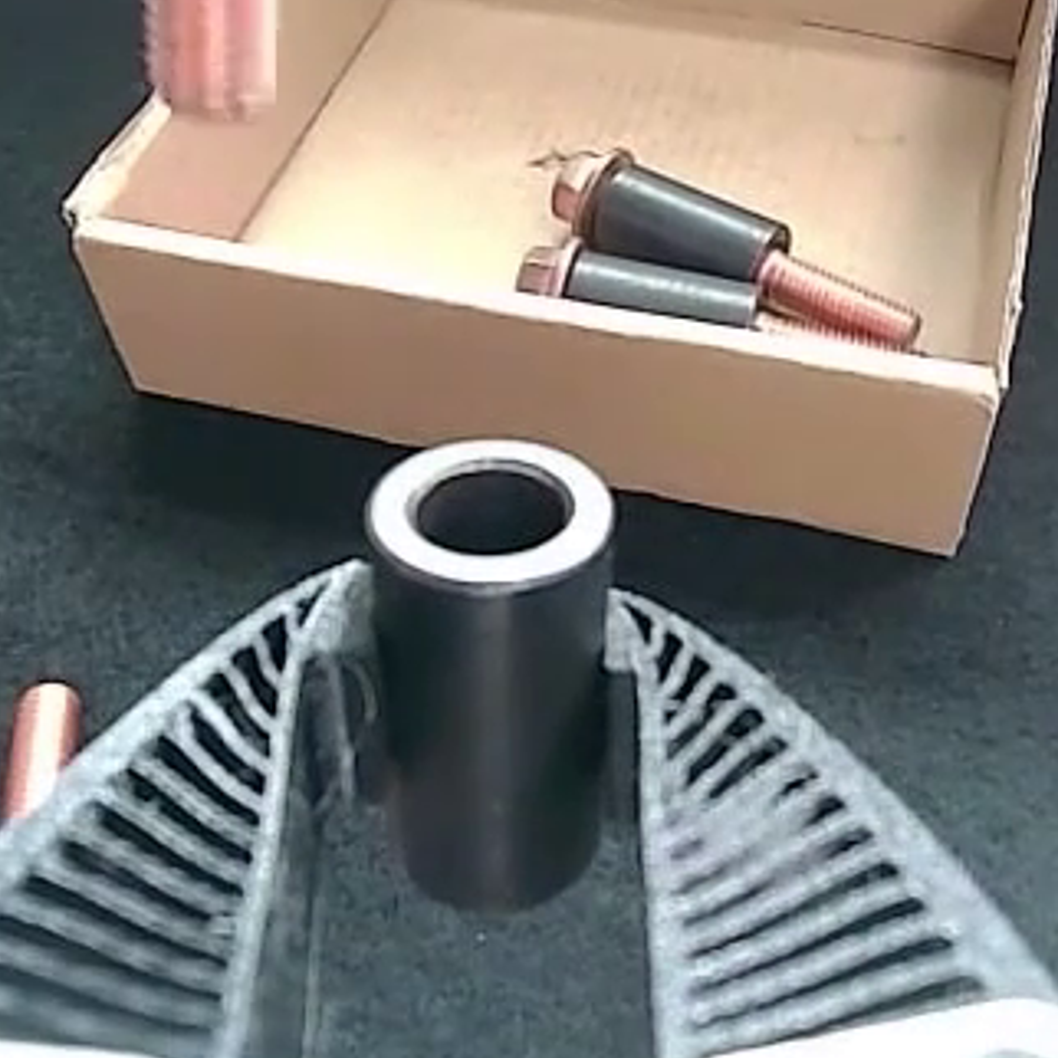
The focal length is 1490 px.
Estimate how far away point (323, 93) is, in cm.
31.7
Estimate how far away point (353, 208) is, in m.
0.298
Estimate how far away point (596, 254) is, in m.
0.260
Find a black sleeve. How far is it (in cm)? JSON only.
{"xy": [484, 691], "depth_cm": 11.2}
